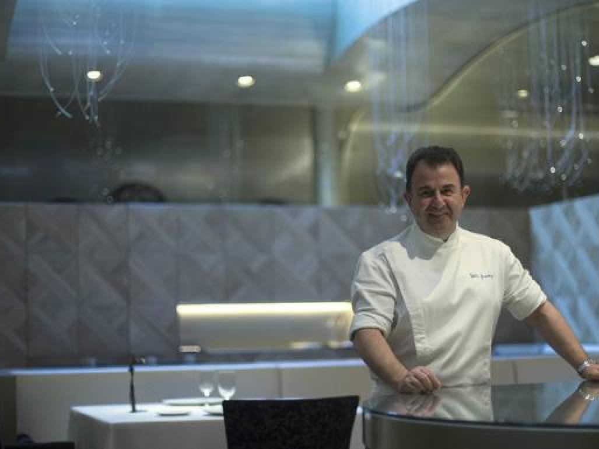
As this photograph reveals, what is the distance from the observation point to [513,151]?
27.0 feet

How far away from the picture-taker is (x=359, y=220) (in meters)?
8.09

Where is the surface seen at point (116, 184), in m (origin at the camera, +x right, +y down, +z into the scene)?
(-1.22, -0.27, 7.63)

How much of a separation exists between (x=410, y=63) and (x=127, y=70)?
1.99 metres

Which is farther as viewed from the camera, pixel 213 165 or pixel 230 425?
pixel 213 165

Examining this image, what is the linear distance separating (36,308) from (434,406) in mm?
5775

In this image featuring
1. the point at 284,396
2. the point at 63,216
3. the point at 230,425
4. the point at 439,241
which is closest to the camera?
the point at 439,241

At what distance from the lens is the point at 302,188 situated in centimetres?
809

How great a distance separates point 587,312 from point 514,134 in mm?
1407

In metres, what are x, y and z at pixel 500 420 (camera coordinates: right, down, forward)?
(0.29, 0.28, 1.65)

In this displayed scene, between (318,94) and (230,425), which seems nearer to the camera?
(230,425)

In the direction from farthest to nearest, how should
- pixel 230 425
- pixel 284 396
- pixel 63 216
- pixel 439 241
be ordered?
1. pixel 63 216
2. pixel 284 396
3. pixel 230 425
4. pixel 439 241

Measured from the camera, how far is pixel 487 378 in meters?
2.57

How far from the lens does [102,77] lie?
6876mm

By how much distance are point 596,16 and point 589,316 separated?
78.2 inches

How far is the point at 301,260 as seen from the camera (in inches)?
313

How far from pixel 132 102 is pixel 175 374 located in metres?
2.63

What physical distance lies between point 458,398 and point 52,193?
19.0 feet

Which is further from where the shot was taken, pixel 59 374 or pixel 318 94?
pixel 318 94

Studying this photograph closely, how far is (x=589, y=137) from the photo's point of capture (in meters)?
7.76

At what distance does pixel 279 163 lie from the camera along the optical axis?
8.04 metres

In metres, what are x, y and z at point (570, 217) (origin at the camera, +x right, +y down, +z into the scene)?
(1.88, -0.05, 7.92)

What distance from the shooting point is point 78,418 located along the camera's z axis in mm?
4565
